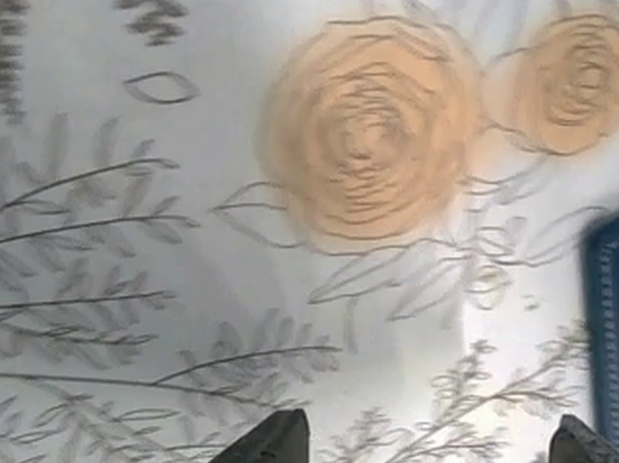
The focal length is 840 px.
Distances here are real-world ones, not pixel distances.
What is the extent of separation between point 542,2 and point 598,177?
0.038 m

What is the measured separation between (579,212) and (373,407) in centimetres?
5.7

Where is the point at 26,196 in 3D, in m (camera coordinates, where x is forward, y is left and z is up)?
(0.128, 0.040, 0.005)

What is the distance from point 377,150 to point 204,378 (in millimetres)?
50

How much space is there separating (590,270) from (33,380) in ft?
0.357

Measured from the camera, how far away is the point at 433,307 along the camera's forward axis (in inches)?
6.33

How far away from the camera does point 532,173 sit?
15.7cm

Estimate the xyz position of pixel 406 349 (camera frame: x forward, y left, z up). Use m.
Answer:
(0.162, -0.019, -0.023)

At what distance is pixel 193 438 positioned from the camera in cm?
15.2

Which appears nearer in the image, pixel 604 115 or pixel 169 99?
pixel 169 99

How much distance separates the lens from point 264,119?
13.5 centimetres

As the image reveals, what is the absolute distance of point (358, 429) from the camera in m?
0.165

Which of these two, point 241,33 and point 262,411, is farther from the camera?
point 262,411

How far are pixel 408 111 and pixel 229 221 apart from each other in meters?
0.035

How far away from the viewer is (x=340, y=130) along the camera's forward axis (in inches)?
5.53

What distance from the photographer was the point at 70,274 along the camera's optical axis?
0.134m

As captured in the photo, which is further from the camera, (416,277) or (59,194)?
(416,277)

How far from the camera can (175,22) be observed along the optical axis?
0.126 meters

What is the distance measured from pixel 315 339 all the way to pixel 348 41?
0.175 ft

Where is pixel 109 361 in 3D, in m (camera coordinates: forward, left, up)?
(0.141, 0.032, -0.022)

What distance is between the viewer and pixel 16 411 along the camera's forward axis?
0.139 meters
